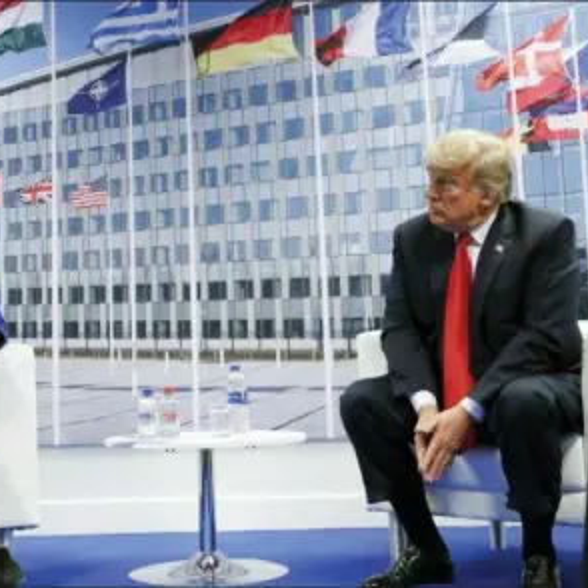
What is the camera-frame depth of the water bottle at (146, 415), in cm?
263.9
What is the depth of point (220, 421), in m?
2.62
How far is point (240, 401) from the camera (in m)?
2.69
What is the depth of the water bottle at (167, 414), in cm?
255.1
